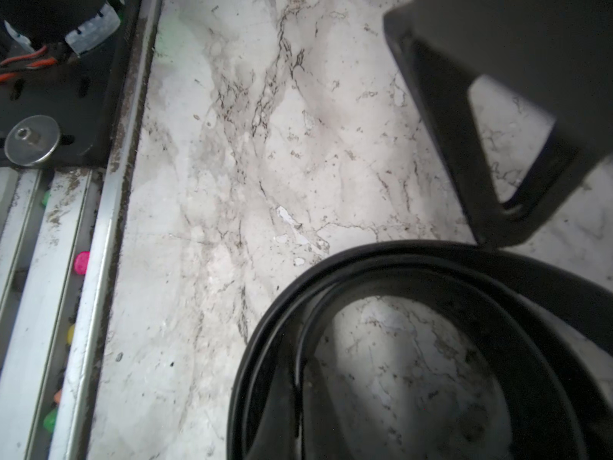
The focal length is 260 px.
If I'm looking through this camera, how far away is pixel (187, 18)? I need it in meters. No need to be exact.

0.18 m

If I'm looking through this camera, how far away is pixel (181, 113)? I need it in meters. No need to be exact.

0.16 m

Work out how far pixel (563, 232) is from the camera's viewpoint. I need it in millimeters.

141 mm

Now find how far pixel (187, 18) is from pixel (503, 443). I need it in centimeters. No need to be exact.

29 cm

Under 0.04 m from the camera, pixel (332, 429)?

no

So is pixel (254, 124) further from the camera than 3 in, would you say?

yes

